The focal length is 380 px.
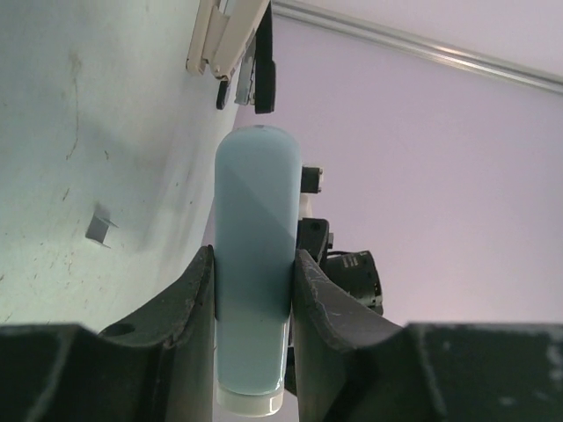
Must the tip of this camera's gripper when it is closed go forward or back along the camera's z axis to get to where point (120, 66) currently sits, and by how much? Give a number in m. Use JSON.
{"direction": "forward", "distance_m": 0.022}

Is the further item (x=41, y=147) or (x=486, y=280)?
(x=486, y=280)

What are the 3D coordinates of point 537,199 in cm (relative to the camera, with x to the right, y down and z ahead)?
(55.1, -2.6, 84.3)

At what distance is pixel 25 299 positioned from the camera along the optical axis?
0.457 feet

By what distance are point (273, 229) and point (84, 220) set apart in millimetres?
105

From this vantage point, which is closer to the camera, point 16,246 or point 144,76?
point 16,246

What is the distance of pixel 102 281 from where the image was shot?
223 mm

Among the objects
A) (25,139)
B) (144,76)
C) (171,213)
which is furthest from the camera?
(171,213)

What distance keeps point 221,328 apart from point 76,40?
11.5 cm

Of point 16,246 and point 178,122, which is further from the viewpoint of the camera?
point 178,122

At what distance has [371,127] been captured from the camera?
2.684 ft

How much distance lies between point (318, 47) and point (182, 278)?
2.636 ft

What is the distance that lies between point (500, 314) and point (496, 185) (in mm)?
277

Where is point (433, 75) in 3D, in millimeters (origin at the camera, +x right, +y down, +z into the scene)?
(327, -294, 833)

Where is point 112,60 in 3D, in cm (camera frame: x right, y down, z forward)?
(-7.4, -6.6, 16.1)

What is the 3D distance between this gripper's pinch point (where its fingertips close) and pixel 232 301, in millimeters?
23

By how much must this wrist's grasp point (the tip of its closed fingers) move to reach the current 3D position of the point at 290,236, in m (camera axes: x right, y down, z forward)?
(0.013, -0.010, -0.023)

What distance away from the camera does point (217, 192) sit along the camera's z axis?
121mm

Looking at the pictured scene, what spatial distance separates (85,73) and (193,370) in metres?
0.119

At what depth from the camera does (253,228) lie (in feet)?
0.403

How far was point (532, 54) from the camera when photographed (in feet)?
2.514

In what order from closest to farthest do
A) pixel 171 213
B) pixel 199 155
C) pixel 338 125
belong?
pixel 171 213 → pixel 199 155 → pixel 338 125

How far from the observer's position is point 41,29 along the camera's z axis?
11.0 centimetres

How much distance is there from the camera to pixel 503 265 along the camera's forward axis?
83.2 centimetres

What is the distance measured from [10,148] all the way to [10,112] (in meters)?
0.011

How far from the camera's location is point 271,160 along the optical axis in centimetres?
11.8

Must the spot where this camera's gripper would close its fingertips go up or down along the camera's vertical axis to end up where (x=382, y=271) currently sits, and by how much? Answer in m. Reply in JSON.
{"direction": "down", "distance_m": 0.109}
